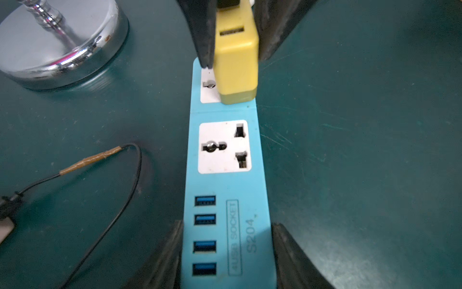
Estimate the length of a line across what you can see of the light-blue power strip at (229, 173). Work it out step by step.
True size ≈ 4.2 cm
Edges: (186, 173), (264, 173)
Size in the image = 264 − 186 = 78 px
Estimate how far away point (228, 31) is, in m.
0.077
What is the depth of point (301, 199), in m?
0.115
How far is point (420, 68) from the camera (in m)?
0.149
